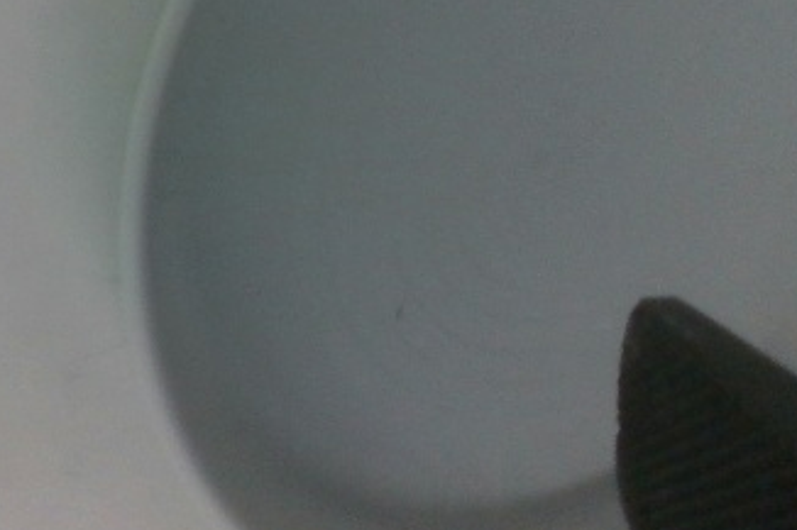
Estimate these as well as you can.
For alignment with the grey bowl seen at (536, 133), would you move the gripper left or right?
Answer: right
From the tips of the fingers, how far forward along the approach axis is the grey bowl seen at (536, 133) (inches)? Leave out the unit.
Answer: 4.3
